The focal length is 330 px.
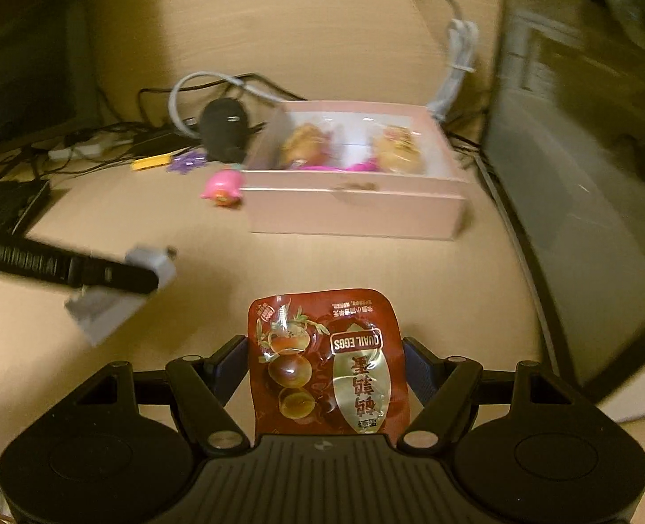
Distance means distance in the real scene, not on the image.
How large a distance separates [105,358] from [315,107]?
0.38m

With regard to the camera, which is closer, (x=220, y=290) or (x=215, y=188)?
(x=220, y=290)

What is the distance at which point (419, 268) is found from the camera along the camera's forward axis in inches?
11.09

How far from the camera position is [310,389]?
0.12m

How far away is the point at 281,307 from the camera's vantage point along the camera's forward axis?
0.13 metres

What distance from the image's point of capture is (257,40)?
40.6 cm

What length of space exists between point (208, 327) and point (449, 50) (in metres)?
0.43

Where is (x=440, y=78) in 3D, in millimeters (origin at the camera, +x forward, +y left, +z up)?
(404, -167, 261)

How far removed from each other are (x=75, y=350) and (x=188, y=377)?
0.753 feet

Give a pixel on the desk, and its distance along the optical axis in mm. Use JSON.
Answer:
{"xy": [363, 266], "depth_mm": 284}

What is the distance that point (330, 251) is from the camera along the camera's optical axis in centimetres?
29.9

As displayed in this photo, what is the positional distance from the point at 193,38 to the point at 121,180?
0.25m

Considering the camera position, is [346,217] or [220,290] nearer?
[220,290]

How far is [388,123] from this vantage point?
1.366ft

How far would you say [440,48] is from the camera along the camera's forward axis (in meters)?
0.37

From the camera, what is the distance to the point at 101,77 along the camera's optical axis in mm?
452

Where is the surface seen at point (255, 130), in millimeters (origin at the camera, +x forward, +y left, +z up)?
(489, 105, 207)

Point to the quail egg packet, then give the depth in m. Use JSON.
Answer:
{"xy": [328, 359], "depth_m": 0.124}
